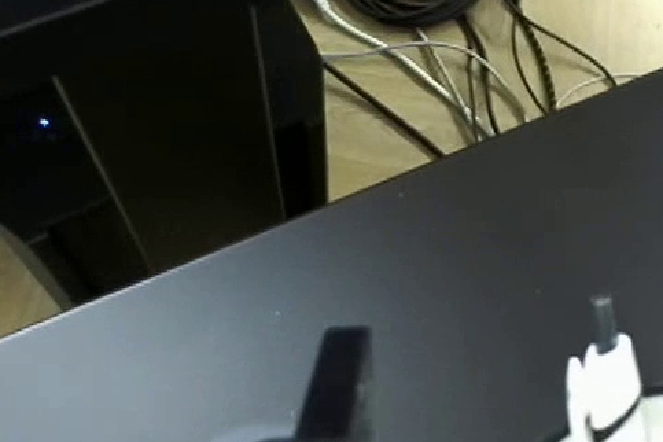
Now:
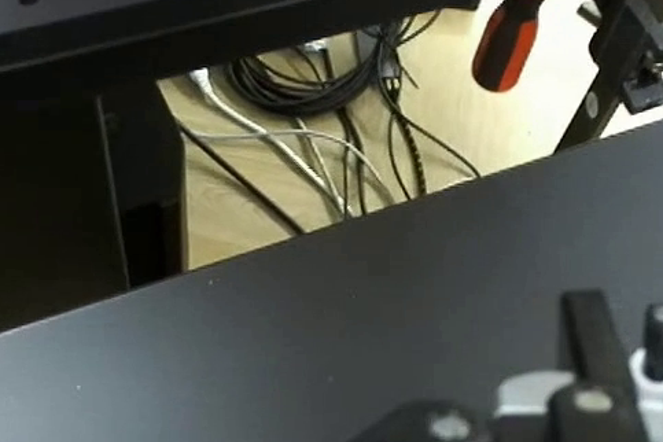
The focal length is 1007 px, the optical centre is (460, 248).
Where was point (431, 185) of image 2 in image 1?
[560, 88]
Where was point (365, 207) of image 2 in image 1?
[493, 116]
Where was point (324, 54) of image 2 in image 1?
out of view
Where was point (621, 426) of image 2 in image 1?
on the gripper
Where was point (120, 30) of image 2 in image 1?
out of view
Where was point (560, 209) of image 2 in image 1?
out of view
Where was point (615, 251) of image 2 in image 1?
out of view
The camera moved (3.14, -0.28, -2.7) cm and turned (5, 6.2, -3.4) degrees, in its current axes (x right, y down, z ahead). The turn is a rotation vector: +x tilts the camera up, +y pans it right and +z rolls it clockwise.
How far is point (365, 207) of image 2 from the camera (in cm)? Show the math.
Same point in image 1: (493, 116)
Lens distortion: small
Without the rotation = (493, 116) rotated by (-5, -6.2, 3.4) degrees = (389, 203)
Disparity in x = 389 - 365 = 24 px
Pixels from centre = 389 - 460 = -71 px
Depth = (focal length · move right - pixels from centre · move ahead) / disparity = (1007 · 3.14 - (-71) · (-2.7)) / 24 = (3161.98 - 191.7) / 24 = 2970.28 / 24 = 123.8 cm
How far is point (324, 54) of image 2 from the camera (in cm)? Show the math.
Same point in image 1: out of view, so can't triangulate
Depth ≈ 130.4 cm
